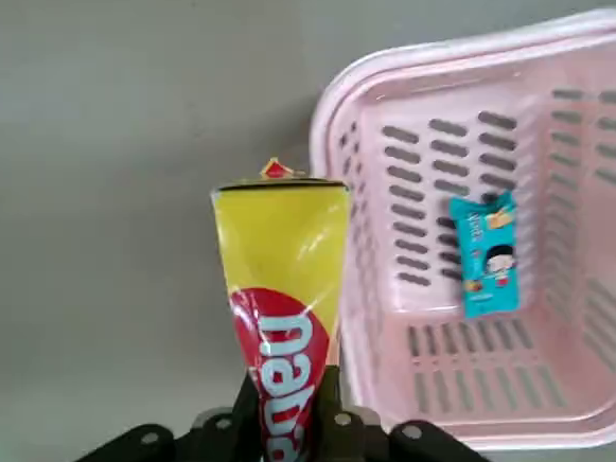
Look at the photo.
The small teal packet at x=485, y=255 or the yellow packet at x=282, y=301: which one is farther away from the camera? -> small teal packet
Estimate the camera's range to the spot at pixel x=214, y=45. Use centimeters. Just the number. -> 36
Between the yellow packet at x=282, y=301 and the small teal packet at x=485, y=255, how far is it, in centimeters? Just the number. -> 30
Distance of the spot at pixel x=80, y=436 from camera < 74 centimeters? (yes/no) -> Yes
